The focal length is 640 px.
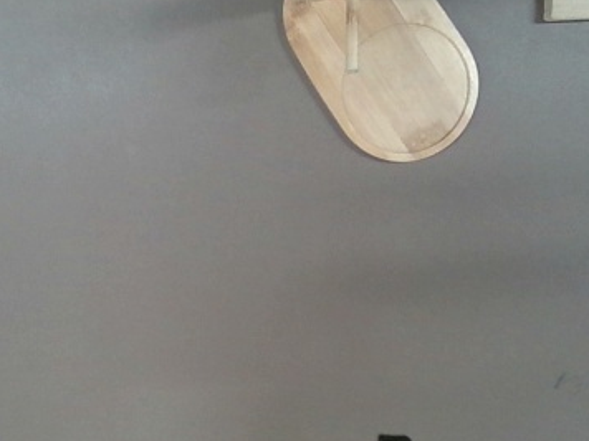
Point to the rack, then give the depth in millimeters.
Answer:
(387, 48), 610 millimeters

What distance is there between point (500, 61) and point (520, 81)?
27 millimetres

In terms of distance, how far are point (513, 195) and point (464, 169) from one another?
56mm

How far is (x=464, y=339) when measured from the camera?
0.67 m

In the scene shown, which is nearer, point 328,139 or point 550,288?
point 328,139

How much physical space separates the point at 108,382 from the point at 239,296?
0.16 meters

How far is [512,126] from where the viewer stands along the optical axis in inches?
25.28

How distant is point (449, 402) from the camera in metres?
0.68

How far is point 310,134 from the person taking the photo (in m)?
0.63

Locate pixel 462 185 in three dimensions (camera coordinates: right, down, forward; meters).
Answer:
(0.162, -0.034, 0.647)

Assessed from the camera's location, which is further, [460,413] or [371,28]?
[460,413]

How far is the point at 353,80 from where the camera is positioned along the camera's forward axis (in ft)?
2.00

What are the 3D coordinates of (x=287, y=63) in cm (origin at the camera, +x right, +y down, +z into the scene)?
(-0.8, -14.9, 61.3)

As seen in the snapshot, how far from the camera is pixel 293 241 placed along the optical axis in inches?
25.24

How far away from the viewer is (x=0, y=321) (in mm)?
627

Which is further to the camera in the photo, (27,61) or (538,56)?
(538,56)

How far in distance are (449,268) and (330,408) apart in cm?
18.9

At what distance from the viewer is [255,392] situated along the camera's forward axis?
662 mm
